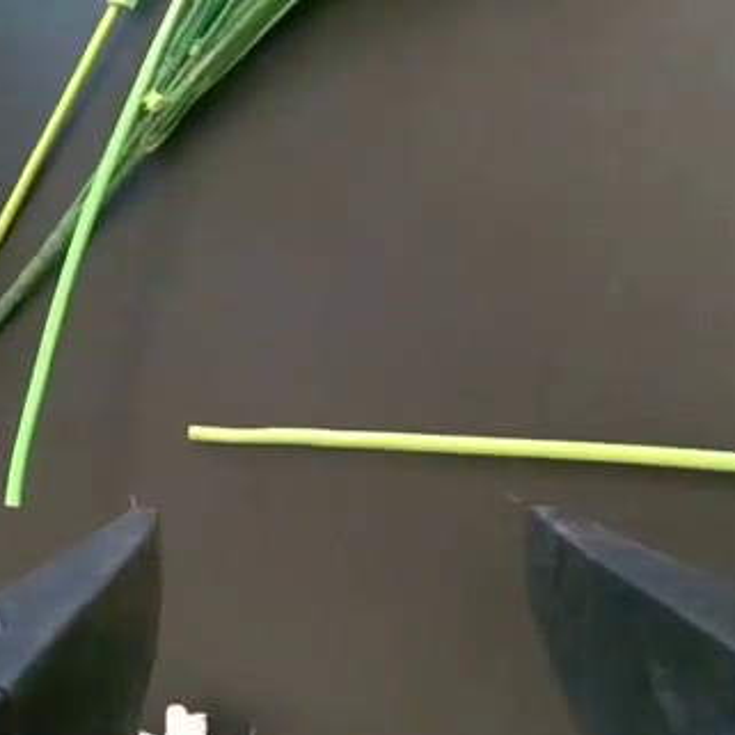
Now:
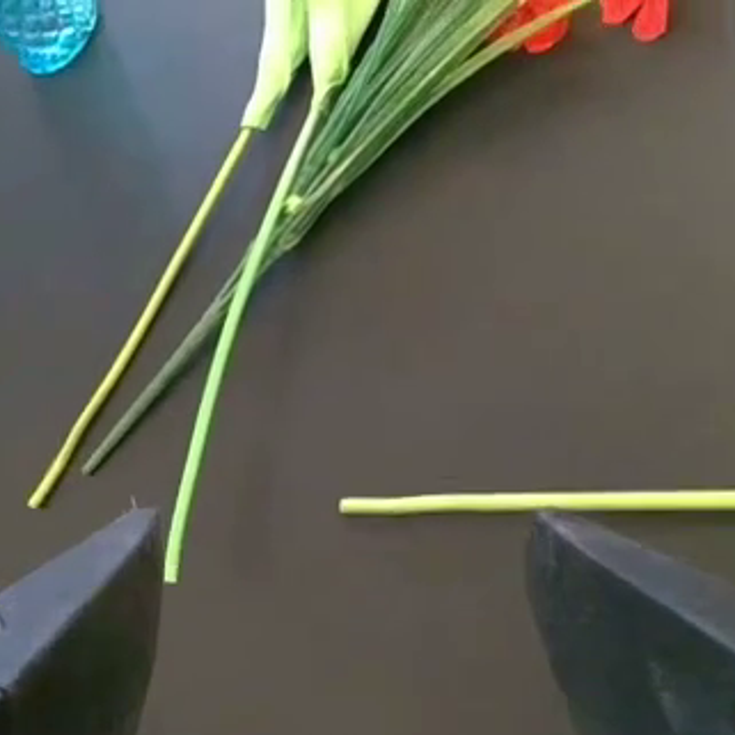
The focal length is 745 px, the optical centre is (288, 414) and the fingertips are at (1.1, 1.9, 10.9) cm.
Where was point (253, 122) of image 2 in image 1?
[119, 1]
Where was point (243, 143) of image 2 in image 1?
[110, 21]
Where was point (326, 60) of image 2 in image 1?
out of view
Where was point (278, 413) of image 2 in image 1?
[133, 332]
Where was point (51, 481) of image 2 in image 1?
out of view
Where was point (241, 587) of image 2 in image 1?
[91, 511]
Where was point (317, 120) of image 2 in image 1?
[182, 4]
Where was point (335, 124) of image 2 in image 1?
[199, 10]
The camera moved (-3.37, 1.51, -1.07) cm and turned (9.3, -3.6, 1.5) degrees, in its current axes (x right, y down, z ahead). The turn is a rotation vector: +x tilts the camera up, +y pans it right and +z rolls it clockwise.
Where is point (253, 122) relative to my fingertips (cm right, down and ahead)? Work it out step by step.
In image 1: (119, 1)
Lens distortion: small
With the camera's turn undone = (119, 1) rotated by (-9.3, 3.6, -1.5) degrees = (169, 155)
Parallax in x = 169 − 253 = -84 px
Pixels from centre = 169 − 288 = -119 px
Depth = (focal length × move right − pixels from centre × move ahead) ÷ parallax = (745 × (-3.37) − (-119) × (-1.07)) ÷ (-84) = (-2510.65 − 127.33) ÷ (-84) = -2637.98 ÷ (-84) = 31.4 cm
Right of the camera = (x − centre x) × depth ÷ focal length = (253 − 288) × 31.4 ÷ 745 = -1.5 cm
Down from the camera = (y − centre y) × depth ÷ focal length = (122 − 414) × 31.4 ÷ 745 = -12.3 cm
Offset = (right, down, depth) − fingertips = (-1.5, -12.3, 31.4) − (1.1, 1.9, 10.9) = (-2.6, -14.2, 20.5) cm
Would closing now pinch that exact spot? no
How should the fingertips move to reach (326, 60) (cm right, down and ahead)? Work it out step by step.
In image 1: out of view, so can't triangulate
Depth by eye ≈ 29.2 cm
Right of the camera = (x − centre x) × depth ÷ focal length = (326 − 288) × 29.2 ÷ 745 = 1.5 cm
Down from the camera = (y − centre y) × depth ÷ focal length = (60 − 414) × 29.2 ÷ 745 = -13.9 cm
Offset = (right, down, depth) − fingertips = (1.5, -13.9, 29.2) − (1.1, 1.9, 10.9) = (0.4, -15.8, 18.3) cm
Would closing now pinch that exact spot? no
